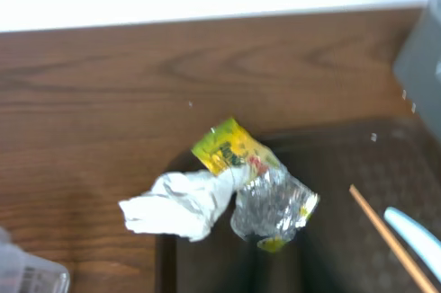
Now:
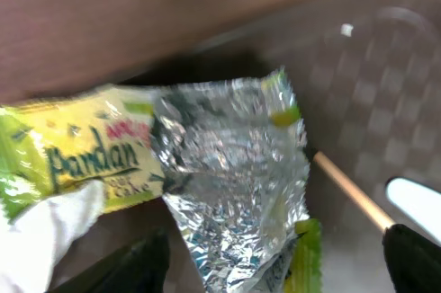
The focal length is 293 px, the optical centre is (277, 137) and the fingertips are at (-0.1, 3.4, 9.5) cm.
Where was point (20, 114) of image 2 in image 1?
[236, 130]
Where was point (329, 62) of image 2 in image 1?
[363, 151]
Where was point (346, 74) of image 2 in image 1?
[370, 158]
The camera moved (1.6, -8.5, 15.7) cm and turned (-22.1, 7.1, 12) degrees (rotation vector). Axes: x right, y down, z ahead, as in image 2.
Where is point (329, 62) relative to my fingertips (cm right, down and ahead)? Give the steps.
In image 1: (363, 151)
Lens distortion: small
With the camera's turn undone = (363, 151) rotated by (22.1, -7.1, -12) degrees = (318, 20)
Disparity in y = 20 - 62 = -42 px
Pixels from centre = 20 - 137 = -117 px
Depth = (focal length × move down - pixels from centre × move ahead) / disparity = (293 × (-8.5) - (-117) × 15.7) / (-42) = (-2490.5 - (-1836.9)) / (-42) = -653.6 / (-42) = 15.6 cm
Right of the camera = (x - centre x) × depth / focal length = (329 - 277) × 15.6 / 293 = 2.8 cm
Down from the camera = (y - centre y) × depth / focal length = (62 - 137) × 15.6 / 293 = -4.0 cm
From the fingertips = (right, down, depth) - fingertips = (2.8, -4.0, 15.6) - (-0.1, 3.4, 9.5) = (2.9, -7.4, 6.1) cm
Between the fingers? no
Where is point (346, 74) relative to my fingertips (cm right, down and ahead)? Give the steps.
In image 1: (370, 158)
Lens distortion: small
With the camera's turn undone = (370, 158) rotated by (22.1, -7.1, -12) degrees = (326, 27)
Disparity in y = 27 - 74 = -47 px
Pixels from centre = 27 - 137 = -110 px
Depth = (focal length × move down - pixels from centre × move ahead) / disparity = (293 × (-8.5) - (-110) × 15.7) / (-47) = (-2490.5 - (-1727)) / (-47) = -763.5 / (-47) = 16.2 cm
Right of the camera = (x - centre x) × depth / focal length = (346 - 277) × 16.2 / 293 = 3.8 cm
Down from the camera = (y - centre y) × depth / focal length = (74 - 137) × 16.2 / 293 = -3.5 cm
From the fingertips = (right, down, depth) - fingertips = (3.8, -3.5, 16.2) - (-0.1, 3.4, 9.5) = (3.9, -6.9, 6.7) cm
Between the fingers? no
